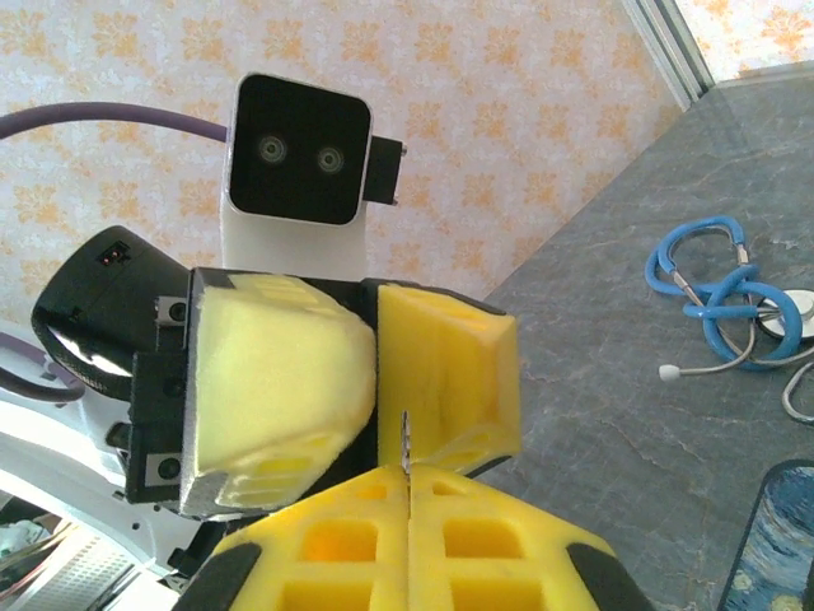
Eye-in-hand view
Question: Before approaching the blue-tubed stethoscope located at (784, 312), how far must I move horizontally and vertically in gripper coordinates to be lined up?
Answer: It's 24.0 centimeters right and 7.3 centimeters down.

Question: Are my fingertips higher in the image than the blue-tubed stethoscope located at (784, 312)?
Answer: No.

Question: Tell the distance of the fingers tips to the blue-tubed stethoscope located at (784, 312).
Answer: It measures 33.1 centimeters.

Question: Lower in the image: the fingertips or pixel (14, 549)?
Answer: Pixel (14, 549) is lower in the image.

